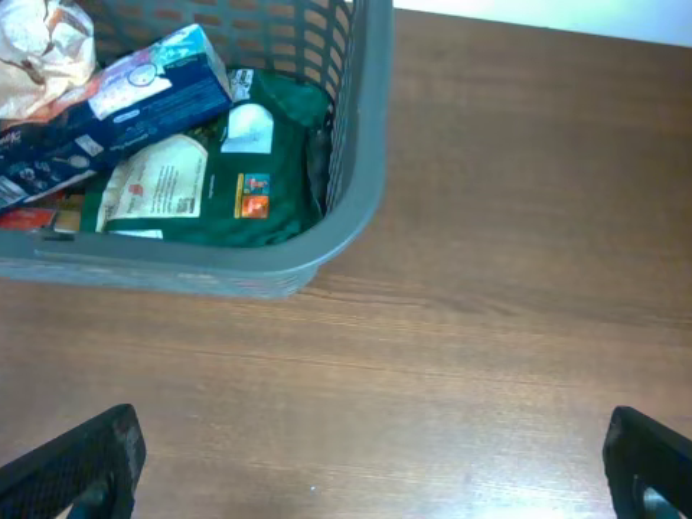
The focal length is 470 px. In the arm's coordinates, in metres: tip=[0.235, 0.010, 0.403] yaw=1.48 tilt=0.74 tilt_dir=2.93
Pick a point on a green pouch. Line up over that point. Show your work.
Green pouch: pixel (211, 188)
Where the gripper would land: (333, 411)
Offset right in the image ≈ -0.118 m
Offset up in the image ≈ 0.189 m
Image right, in the arm's axes = (cos(yaw), sin(yaw)) = (cos(1.48), sin(1.48)) = (0.091, 0.996)
Image up, in the arm's axes = (-sin(yaw), cos(yaw)) = (-0.996, 0.091)
Move = offset right × image right + offset up × image up = -0.118 × (0.091, 0.996) + 0.189 × (-0.996, 0.091) = (-0.199, -0.100) m
New position = tip + move = (0.235, 0.010) + (-0.199, -0.100) = (0.036, -0.090) m
Distance to move = √((-0.199)² + (-0.100)²) = 0.223 m
Already lined up (within 0.02 m)? 0.223 ≥ 0.02, so no
